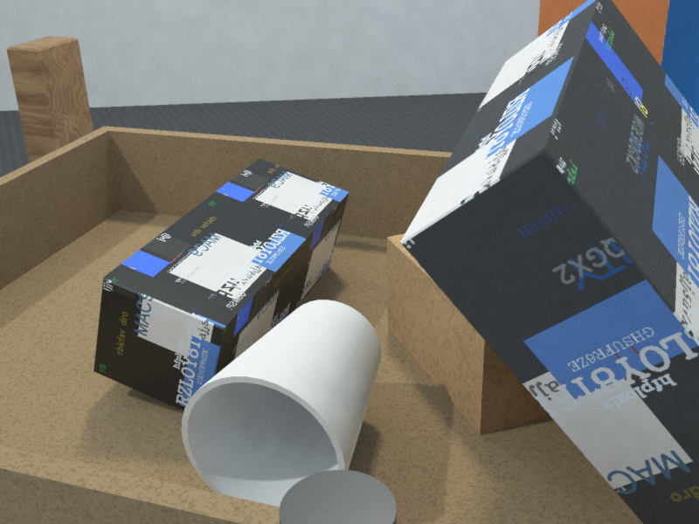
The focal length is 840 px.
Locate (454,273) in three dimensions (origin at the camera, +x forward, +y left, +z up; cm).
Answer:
(30.4, -3.8, -0.4)

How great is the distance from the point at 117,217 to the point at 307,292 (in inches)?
8.99

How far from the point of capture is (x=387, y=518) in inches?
8.25

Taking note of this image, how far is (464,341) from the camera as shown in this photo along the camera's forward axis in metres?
0.432

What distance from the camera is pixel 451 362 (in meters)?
0.453

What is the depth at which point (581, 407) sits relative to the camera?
31.5 cm

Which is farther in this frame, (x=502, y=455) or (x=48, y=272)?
(x=48, y=272)

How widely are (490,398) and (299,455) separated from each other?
10.1cm

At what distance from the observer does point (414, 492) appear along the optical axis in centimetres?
39.8

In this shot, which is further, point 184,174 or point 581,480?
point 184,174

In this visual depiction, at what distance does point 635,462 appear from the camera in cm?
32.0

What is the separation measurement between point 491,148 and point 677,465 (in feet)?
0.455

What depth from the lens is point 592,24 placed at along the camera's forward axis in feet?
1.275

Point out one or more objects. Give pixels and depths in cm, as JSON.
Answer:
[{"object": "box", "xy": [216, 281], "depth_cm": 45.5}, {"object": "cup", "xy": [270, 425], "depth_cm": 42.3}]

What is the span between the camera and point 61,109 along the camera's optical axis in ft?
5.118

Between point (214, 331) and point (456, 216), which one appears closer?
point (456, 216)

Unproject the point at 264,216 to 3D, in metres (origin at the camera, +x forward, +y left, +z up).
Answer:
(0.530, 0.054, 0.029)

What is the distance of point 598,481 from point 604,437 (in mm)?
93
